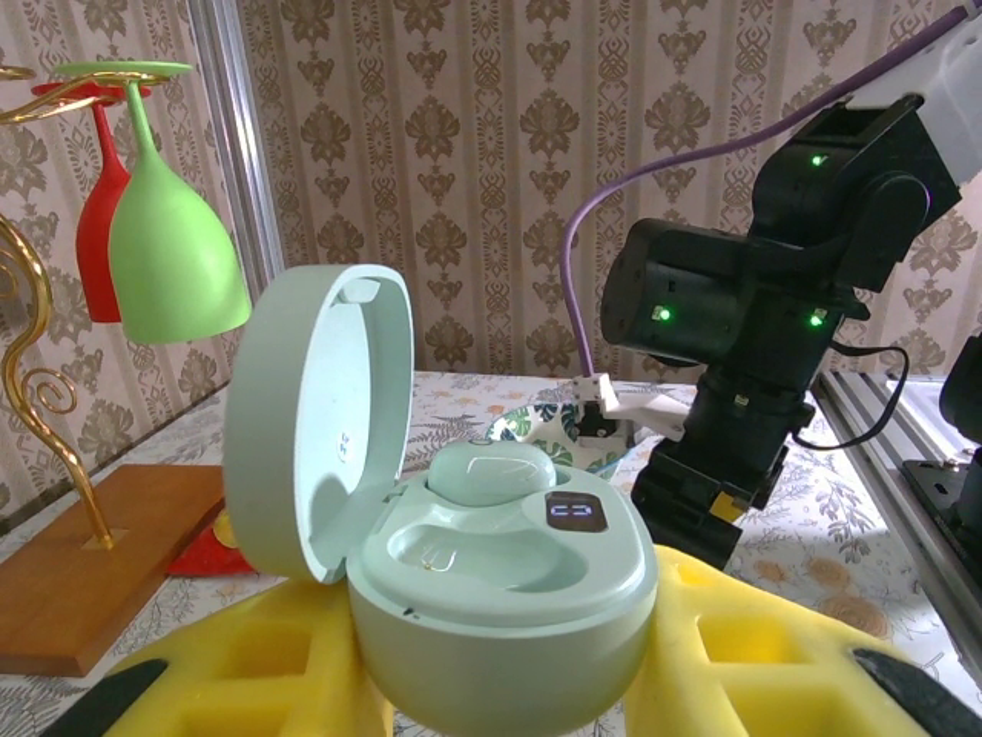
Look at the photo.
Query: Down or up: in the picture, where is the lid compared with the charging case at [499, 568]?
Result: up
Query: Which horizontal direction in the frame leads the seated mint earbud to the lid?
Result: left
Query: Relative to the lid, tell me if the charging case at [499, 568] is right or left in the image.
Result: right
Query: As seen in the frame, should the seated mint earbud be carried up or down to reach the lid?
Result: up
